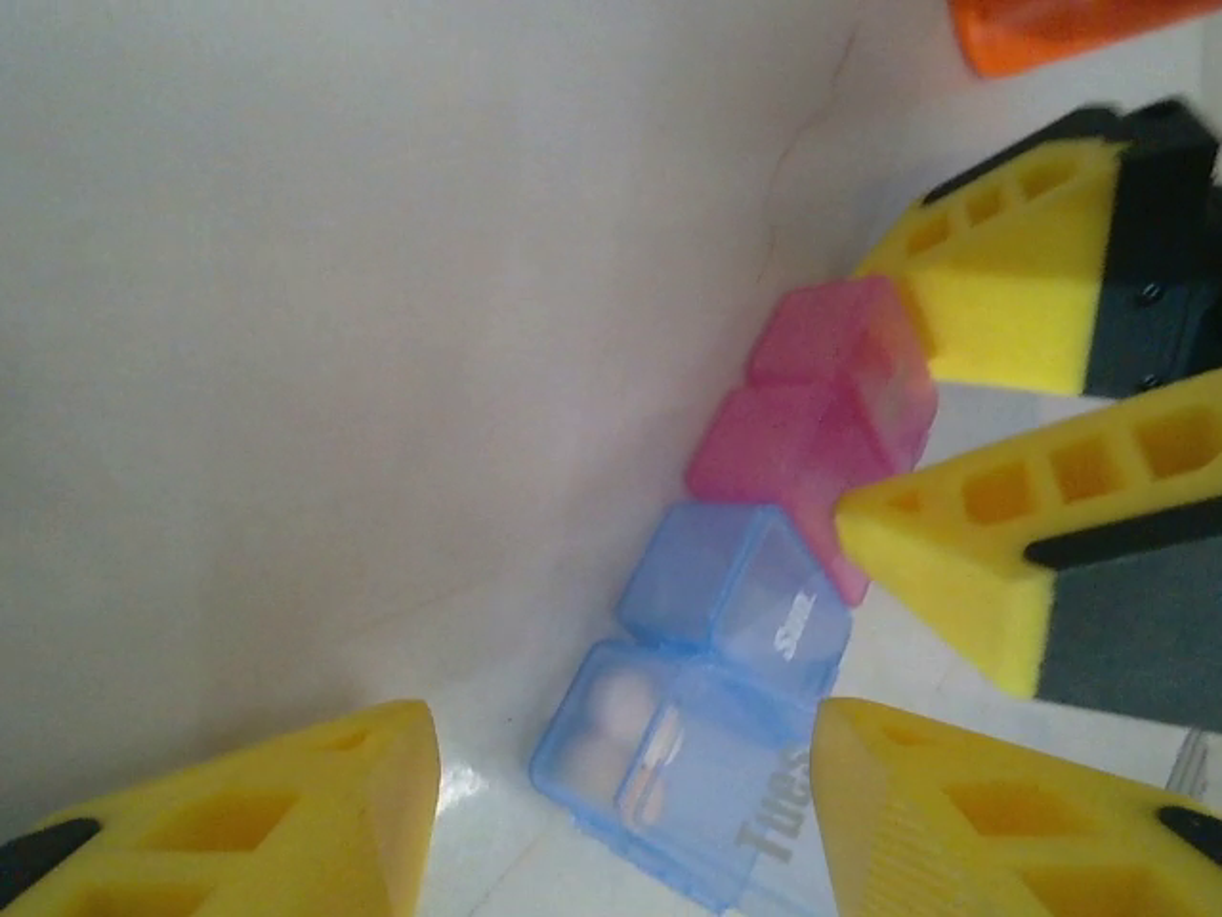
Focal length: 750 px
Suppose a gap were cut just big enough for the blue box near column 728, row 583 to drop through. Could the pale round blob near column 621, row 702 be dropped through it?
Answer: yes
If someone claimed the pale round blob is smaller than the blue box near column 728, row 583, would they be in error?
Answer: no
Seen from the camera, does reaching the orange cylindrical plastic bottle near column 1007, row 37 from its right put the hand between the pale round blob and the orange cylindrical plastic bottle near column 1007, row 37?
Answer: no
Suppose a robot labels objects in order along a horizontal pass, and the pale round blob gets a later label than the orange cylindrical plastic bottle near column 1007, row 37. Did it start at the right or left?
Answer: right
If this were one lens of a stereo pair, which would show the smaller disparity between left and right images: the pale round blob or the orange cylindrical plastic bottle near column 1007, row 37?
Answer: the orange cylindrical plastic bottle
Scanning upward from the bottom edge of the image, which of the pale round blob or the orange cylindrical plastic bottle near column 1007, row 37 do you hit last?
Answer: the orange cylindrical plastic bottle
